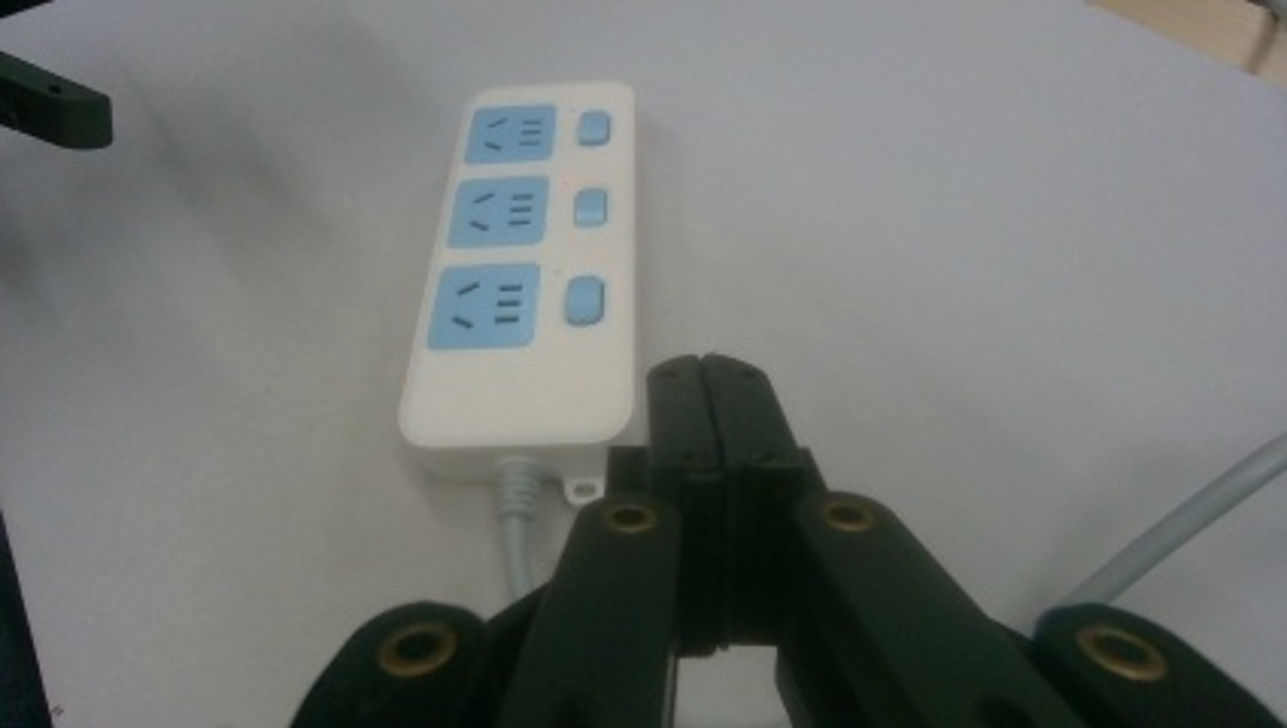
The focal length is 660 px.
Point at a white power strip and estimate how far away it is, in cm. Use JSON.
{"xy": [520, 392], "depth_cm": 19.7}
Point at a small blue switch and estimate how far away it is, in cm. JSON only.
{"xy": [596, 122], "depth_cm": 25.5}
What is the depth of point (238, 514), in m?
0.213
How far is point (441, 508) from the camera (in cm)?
21.1
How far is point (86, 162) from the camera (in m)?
0.307
